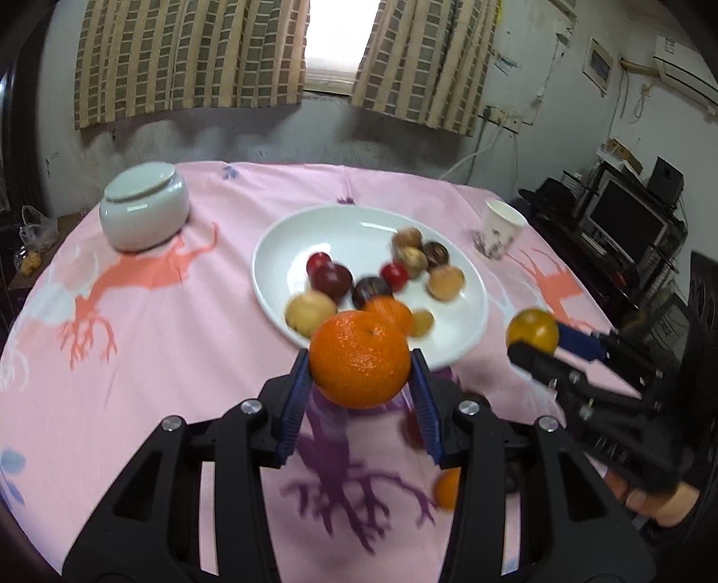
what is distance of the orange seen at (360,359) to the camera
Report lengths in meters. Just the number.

0.102

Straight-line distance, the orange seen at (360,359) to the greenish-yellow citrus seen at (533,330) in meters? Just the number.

0.116

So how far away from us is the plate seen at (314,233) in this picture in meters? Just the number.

0.337

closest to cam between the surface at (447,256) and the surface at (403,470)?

surface at (403,470)

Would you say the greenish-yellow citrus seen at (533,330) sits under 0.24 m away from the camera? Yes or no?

Yes

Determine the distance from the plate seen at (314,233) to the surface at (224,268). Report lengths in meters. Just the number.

0.120

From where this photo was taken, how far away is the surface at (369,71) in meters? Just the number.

0.655

